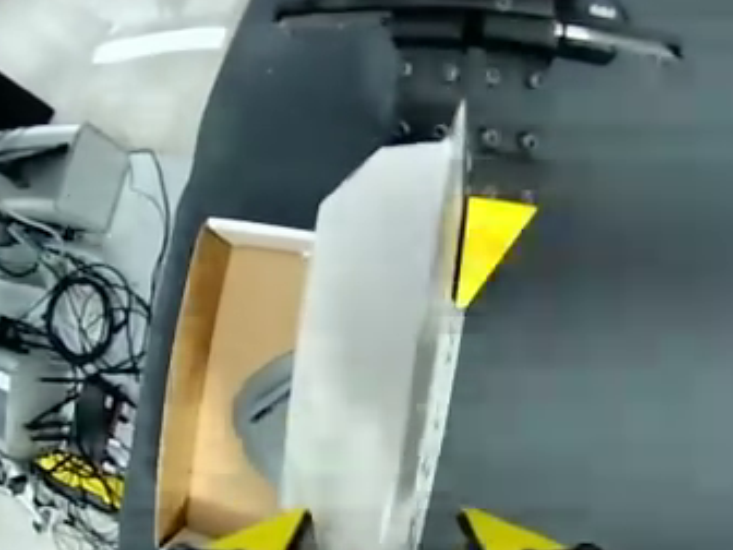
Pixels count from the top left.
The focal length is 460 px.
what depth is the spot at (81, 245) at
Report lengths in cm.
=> Its depth is about 98.8 cm.
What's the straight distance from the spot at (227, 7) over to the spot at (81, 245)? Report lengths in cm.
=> Approximately 88.4 cm.
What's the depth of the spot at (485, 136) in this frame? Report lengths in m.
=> 0.133 m from the camera.
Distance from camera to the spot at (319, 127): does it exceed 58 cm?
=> no
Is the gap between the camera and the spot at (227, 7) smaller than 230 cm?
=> yes
